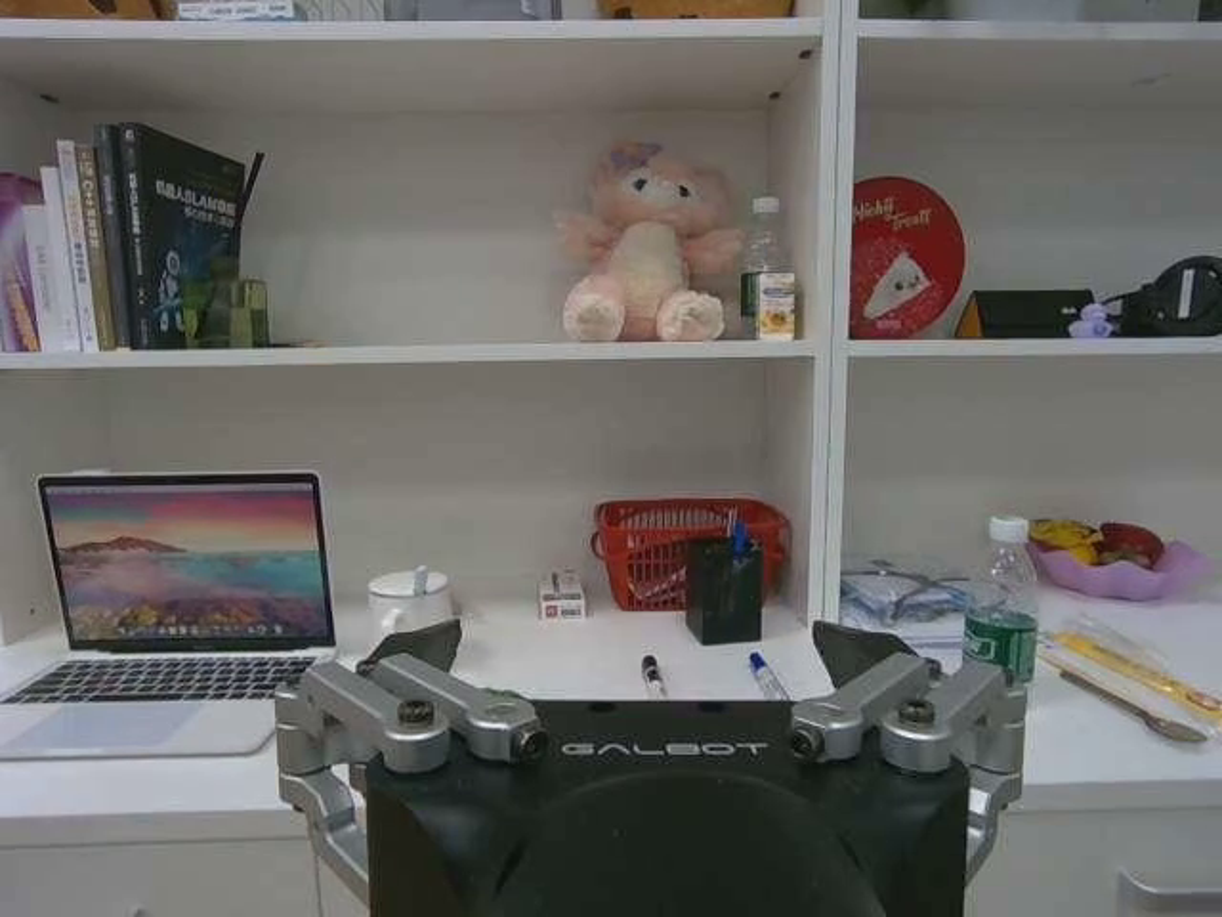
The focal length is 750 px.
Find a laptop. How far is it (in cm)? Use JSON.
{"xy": [193, 583], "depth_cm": 81.9}
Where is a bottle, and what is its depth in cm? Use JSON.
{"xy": [770, 287], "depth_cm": 89.4}
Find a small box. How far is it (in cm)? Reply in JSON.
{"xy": [562, 597], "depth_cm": 97.7}
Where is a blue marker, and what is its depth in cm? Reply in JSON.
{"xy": [760, 669], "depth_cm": 78.8}
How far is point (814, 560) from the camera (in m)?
0.907
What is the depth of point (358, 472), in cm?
111.1
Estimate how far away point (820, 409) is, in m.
0.879
